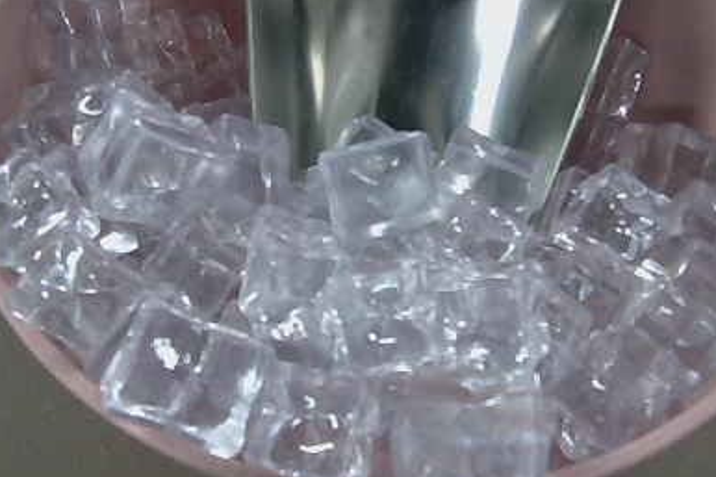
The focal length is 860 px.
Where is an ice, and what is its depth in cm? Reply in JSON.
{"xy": [162, 357], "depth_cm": 17.7}
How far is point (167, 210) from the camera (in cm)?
19.9
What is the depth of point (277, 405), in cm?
17.6
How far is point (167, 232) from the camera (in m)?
0.196
